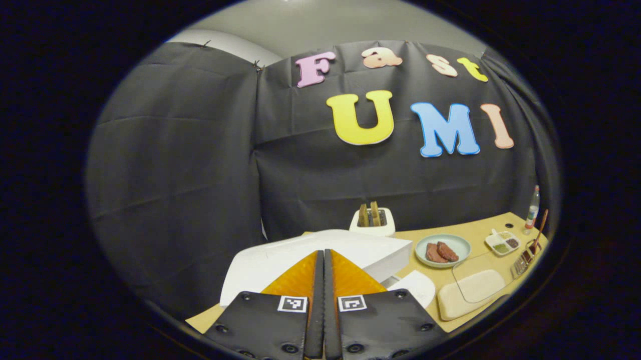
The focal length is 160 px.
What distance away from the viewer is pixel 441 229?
0.555 meters

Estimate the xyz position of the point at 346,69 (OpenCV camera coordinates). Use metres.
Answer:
(0.150, -0.764, 0.724)

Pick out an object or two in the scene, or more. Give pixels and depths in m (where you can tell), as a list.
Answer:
- white toaster (372, 222): 0.466 m
- white rice cooker (250, 270)
- divided condiment dish (505, 242)
- spoon (540, 230)
- pale plate (442, 250): 0.366 m
- small bottle (533, 207)

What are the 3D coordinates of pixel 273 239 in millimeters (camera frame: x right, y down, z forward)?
(-328, 452, 991)

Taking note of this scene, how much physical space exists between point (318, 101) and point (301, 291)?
0.938 m

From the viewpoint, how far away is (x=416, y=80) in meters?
0.568

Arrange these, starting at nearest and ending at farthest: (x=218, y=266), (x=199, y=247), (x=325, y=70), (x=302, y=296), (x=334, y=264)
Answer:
(x=302, y=296), (x=334, y=264), (x=199, y=247), (x=218, y=266), (x=325, y=70)

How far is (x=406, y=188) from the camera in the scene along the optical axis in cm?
67.2

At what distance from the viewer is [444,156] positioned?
570 mm

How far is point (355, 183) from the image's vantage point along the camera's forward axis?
761 mm

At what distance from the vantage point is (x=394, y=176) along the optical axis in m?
0.689

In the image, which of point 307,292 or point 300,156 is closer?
point 307,292

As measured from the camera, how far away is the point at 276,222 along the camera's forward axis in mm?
960

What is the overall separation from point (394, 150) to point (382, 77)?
0.484 m

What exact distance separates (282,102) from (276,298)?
1.088 m

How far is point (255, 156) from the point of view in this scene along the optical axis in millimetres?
992

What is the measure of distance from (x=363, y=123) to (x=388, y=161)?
0.241m

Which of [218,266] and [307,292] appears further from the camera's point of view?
[218,266]
